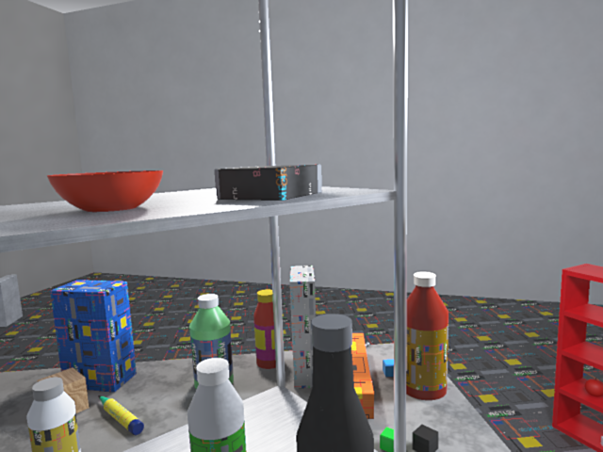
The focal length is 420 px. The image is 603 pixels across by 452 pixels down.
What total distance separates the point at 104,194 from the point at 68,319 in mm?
443

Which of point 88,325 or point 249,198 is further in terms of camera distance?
point 88,325

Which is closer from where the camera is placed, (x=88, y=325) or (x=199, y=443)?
(x=199, y=443)

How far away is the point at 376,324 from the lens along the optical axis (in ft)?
9.052

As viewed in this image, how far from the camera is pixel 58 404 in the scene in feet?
1.584

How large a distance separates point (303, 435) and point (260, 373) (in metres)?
0.406

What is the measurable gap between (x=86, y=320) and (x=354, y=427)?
1.652 feet

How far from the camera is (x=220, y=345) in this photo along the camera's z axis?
0.647 metres

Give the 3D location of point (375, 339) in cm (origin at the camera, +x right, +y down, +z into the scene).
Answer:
(44.2, 67.8, 253.4)

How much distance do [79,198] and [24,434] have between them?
0.445m

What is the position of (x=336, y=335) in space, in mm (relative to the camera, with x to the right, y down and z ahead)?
(25, 78, 300)

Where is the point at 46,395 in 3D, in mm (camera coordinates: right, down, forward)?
(-286, 191, 476)

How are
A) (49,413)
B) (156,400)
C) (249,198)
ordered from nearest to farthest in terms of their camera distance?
(249,198) → (49,413) → (156,400)

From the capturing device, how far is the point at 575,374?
5.497ft

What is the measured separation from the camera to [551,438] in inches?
63.52

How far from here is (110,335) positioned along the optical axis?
25.65 inches

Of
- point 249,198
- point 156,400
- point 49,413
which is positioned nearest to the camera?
point 249,198

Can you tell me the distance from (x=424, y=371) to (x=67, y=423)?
0.459m

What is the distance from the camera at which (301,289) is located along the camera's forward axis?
2.062 feet

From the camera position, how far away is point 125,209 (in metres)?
0.334

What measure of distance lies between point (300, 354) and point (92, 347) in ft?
1.052

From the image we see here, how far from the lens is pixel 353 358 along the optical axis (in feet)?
2.185
